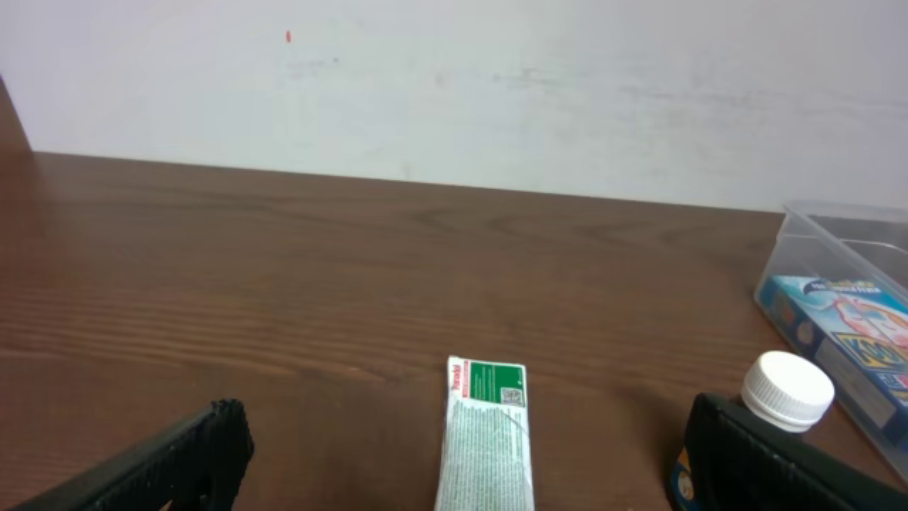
Question: fingertips—the container at (830, 297) distance?
[1] 180 millimetres [2] 83 millimetres [3] 392 millimetres
Answer: 3

